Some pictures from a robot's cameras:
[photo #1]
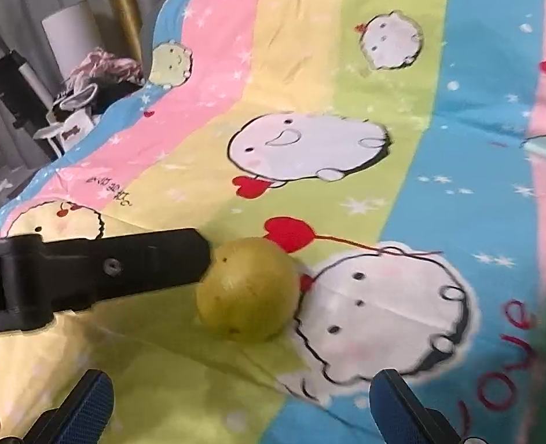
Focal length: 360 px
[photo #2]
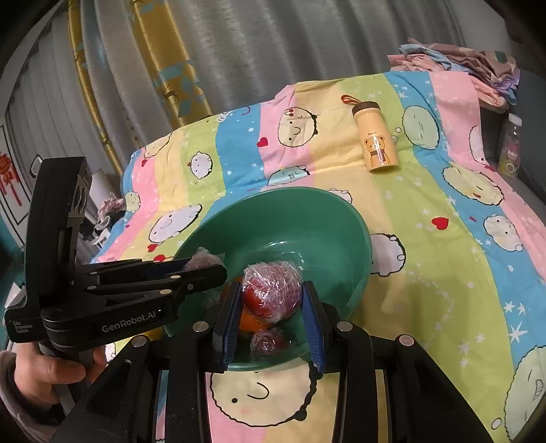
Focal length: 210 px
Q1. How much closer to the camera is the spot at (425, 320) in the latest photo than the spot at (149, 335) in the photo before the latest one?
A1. 2.1 in

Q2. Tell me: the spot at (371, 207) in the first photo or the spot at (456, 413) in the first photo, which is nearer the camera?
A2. the spot at (456, 413) in the first photo

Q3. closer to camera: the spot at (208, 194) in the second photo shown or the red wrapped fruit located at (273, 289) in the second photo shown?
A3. the red wrapped fruit located at (273, 289) in the second photo shown

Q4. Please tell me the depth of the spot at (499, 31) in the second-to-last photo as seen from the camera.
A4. roughly 11.9 in

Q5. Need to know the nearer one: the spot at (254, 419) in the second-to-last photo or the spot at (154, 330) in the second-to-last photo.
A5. the spot at (254, 419) in the second-to-last photo

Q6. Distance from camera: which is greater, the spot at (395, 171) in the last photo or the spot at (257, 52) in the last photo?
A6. the spot at (257, 52) in the last photo

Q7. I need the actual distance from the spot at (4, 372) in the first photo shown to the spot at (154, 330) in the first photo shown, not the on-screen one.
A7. roughly 5.2 in

